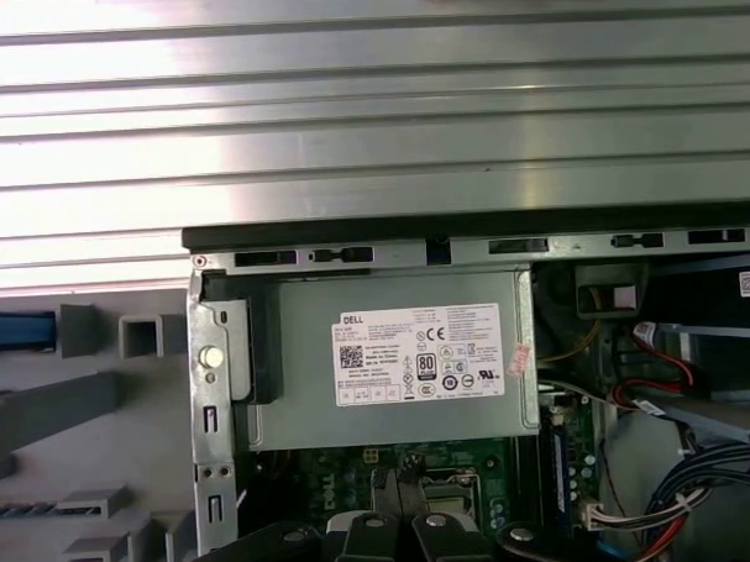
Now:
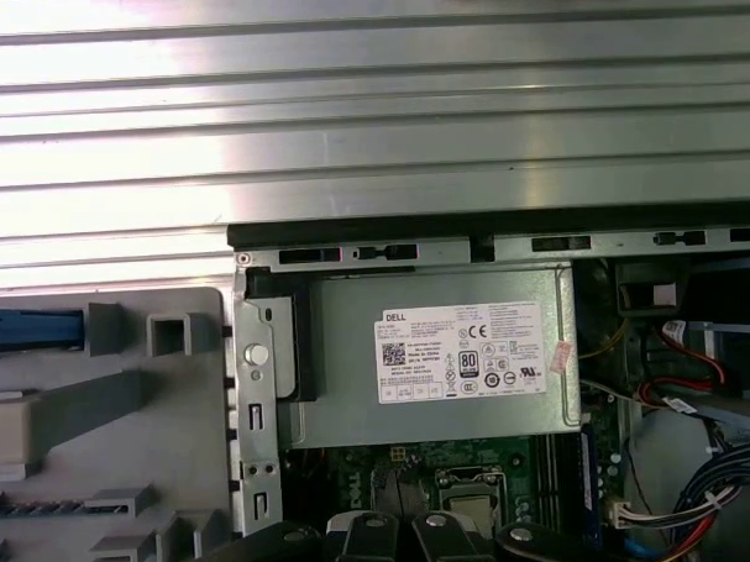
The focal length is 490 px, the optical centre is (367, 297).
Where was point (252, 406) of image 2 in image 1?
[207, 409]
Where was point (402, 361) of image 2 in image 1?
[359, 363]
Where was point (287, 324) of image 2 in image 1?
[242, 326]
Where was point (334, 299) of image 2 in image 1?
[292, 302]
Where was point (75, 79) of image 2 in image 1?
[51, 81]
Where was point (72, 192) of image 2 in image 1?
[47, 193]
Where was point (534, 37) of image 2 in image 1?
[510, 38]
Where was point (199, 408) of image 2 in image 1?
[174, 409]
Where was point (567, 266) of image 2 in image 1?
[526, 268]
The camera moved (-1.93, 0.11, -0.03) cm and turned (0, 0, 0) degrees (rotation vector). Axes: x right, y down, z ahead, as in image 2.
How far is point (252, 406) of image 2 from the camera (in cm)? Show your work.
Match in image 1: (207, 409)
Lens distortion: small
Without the rotation = (207, 409) rotated by (0, 0, 0) degrees = (207, 409)
Disparity in x = 207 - 252 = -45 px
Pixels from centre = 207 - 367 = -160 px
Depth = (focal length * move right - pixels from centre * move ahead) / disparity = (490 * (-1.93) - (-160) * (-0.03)) / (-45) = (-945.7 - 4.8) / (-45) = -950.5 / (-45) = 21.1 cm
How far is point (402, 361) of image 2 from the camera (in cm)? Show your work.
Match in image 1: (359, 363)
Lens distortion: small
Without the rotation = (359, 363) rotated by (0, 0, 0) degrees = (359, 363)
Disparity in x = 359 - 402 = -43 px
Pixels from centre = 359 - 367 = -8 px
Depth = (focal length * move right - pixels from centre * move ahead) / disparity = (490 * (-1.93) - (-8) * (-0.03)) / (-43) = (-945.7 - 0.24) / (-43) = -945.94 / (-43) = 22.0 cm
